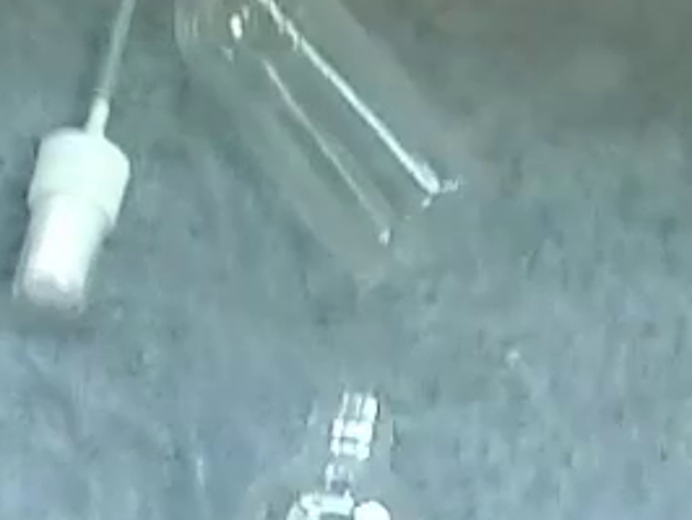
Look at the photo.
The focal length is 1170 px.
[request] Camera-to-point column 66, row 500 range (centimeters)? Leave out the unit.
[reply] 25.4
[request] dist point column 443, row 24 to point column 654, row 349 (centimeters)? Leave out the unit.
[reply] 11.5
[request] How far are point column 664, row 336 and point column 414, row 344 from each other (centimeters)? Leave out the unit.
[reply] 7.0
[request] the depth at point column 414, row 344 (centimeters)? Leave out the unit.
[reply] 29.9
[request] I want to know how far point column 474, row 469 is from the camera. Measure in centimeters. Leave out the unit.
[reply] 28.5
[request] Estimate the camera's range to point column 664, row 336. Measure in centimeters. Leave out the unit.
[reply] 32.0
